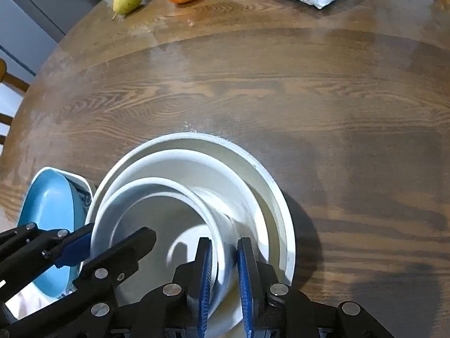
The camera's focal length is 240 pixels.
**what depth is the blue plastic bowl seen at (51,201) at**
9.1 in

